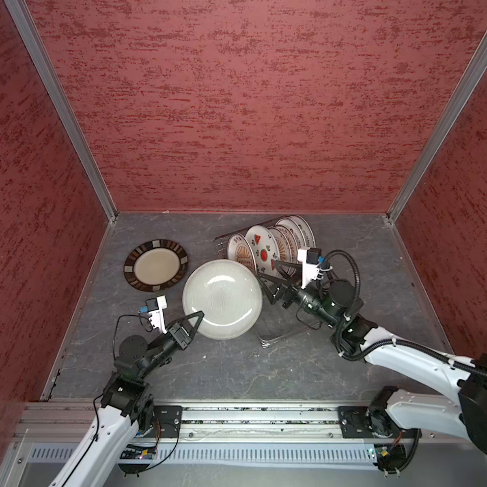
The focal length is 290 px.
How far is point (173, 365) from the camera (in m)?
0.845
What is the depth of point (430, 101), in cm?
92.6
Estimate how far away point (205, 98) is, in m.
0.903
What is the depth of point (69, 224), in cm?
97.0
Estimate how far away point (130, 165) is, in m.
1.104
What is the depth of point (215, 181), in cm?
114.8
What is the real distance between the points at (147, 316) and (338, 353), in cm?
44.4
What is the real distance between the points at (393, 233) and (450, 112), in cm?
48.6
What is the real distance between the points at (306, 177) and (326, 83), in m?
0.345
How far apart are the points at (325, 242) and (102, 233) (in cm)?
90.9
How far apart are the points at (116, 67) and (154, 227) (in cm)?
56.8
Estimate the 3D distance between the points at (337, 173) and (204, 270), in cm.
68.3
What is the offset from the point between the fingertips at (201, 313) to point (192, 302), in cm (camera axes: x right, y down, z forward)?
-2.1, -3.1, -0.9
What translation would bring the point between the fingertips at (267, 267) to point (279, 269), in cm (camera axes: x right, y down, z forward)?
3.6, 0.9, 3.8
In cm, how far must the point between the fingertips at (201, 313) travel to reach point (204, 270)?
11.6
